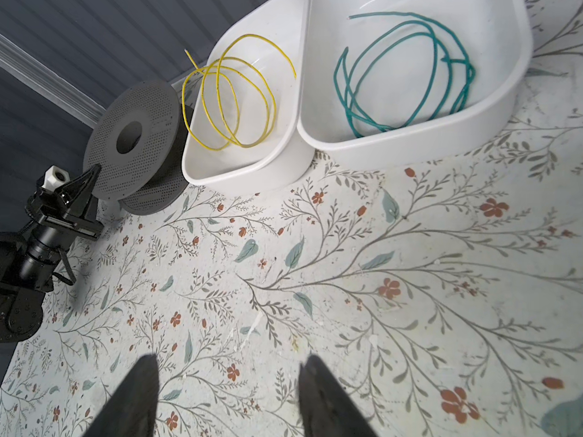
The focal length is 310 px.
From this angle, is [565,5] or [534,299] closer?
[534,299]

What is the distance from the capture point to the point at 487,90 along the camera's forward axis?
0.937 ft

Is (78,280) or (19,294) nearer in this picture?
(19,294)

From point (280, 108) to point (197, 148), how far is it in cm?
11.9

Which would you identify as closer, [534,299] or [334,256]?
[534,299]

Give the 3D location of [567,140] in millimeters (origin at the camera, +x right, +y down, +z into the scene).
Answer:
(183, -51, 251)

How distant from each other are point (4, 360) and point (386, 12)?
35.00 inches

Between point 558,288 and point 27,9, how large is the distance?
0.849 meters

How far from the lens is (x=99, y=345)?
0.418 metres

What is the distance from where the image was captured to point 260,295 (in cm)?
32.2

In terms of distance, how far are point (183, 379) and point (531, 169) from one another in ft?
1.152

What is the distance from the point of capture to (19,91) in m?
0.605

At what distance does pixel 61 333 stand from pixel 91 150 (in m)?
0.300

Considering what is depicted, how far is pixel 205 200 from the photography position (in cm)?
41.9

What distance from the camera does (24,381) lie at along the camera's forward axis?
0.482m

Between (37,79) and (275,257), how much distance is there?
0.750 m

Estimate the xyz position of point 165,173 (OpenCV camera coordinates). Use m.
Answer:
(-0.198, -0.067, 0.456)

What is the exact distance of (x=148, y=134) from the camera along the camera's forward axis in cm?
43.3

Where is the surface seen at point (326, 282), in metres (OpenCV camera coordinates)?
(0.027, 0.052, 0.295)

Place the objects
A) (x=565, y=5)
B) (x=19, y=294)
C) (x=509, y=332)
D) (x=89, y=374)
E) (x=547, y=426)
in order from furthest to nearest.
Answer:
1. (x=89, y=374)
2. (x=19, y=294)
3. (x=565, y=5)
4. (x=509, y=332)
5. (x=547, y=426)

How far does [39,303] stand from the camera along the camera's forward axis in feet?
1.294

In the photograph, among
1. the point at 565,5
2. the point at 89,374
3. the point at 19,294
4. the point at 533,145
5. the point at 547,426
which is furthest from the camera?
the point at 89,374

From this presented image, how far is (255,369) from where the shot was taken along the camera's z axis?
29.6 centimetres
